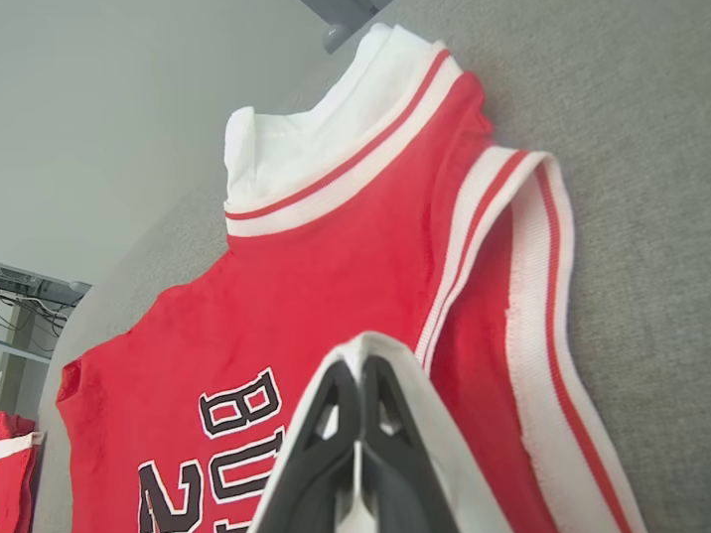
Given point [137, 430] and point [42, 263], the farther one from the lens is point [42, 263].
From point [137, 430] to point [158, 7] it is nineteen inches.
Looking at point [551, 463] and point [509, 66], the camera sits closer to point [551, 463].
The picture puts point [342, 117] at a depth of eight inches.
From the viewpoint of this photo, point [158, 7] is twenty-two inches away.
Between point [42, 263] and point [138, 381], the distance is thirty-five inches.
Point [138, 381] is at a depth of twelve inches.
